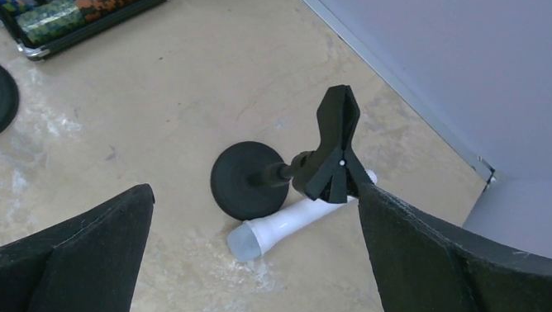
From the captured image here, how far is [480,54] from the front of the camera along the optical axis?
0.481 m

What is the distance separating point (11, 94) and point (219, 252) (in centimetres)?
32.5

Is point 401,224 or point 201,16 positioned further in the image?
point 201,16

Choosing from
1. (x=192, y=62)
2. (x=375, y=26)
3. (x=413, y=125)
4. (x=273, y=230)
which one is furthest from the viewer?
(x=413, y=125)

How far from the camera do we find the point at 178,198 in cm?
47.1

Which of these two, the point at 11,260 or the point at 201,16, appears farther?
the point at 201,16

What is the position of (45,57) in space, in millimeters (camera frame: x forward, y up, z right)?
(426, 123, -286)

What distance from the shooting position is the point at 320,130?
259 mm

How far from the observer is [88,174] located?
440 mm

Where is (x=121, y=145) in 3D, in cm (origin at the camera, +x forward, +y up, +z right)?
(45.7, 1.4, -20.1)

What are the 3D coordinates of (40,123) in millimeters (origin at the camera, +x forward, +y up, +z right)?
(431, 41, -294)

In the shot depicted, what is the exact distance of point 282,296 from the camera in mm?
496

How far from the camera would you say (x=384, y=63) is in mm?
593

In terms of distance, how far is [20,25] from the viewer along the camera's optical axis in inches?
15.57

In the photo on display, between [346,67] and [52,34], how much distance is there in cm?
41.4

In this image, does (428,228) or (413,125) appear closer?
(428,228)

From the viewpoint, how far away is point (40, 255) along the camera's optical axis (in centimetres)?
7.2

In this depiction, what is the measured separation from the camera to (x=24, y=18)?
39.7 centimetres

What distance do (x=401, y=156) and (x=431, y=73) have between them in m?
0.136

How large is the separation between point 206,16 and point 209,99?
125 mm

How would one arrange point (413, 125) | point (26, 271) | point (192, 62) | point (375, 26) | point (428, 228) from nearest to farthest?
point (26, 271), point (428, 228), point (192, 62), point (375, 26), point (413, 125)

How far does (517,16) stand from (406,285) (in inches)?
17.07

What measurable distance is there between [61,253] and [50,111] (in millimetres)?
437
